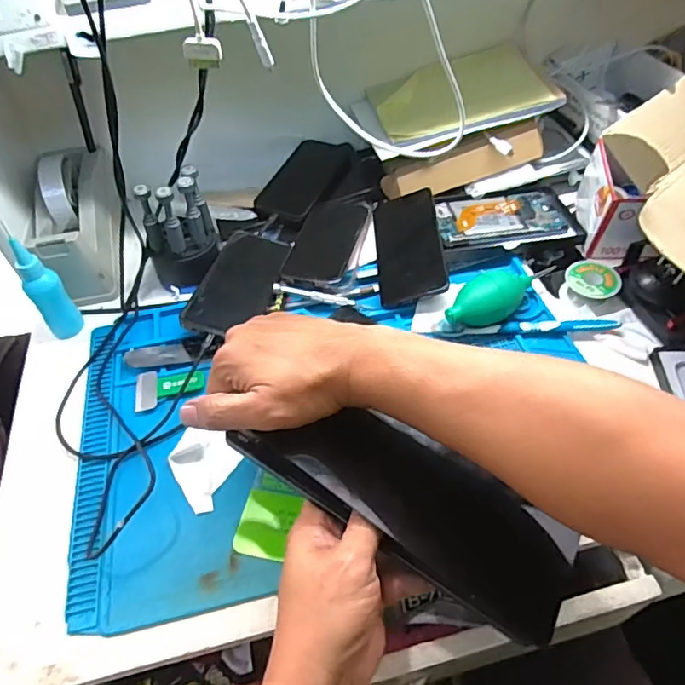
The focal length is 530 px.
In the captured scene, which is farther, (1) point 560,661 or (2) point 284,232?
(2) point 284,232

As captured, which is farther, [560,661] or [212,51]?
[560,661]

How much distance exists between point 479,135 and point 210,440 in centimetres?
49.1

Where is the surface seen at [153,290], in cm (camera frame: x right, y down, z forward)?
(-22.0, -6.0, 61.5)

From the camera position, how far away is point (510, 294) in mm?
523

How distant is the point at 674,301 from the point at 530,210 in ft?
0.634

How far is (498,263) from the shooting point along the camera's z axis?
23.84 inches

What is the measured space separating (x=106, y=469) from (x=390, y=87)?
22.79 inches

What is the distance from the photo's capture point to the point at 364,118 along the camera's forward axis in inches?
28.14

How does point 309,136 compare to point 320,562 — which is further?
point 309,136

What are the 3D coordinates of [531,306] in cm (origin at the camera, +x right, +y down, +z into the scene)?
(20.3, -3.9, 56.8)

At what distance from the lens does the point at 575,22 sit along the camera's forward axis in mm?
709

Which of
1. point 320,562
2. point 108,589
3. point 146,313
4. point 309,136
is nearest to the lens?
point 320,562

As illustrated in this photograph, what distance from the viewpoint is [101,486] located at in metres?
0.455

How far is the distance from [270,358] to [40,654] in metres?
0.275

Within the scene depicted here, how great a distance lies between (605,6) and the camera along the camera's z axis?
2.295ft

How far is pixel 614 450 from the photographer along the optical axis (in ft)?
0.903

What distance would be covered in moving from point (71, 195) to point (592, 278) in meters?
0.585

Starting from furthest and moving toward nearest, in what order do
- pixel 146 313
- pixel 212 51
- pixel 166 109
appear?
pixel 166 109, pixel 146 313, pixel 212 51

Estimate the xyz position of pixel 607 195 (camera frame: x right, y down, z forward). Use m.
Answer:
(0.280, -0.155, 0.559)

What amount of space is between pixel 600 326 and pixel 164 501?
0.435 meters

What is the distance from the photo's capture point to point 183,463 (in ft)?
1.516

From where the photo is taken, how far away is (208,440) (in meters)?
0.473
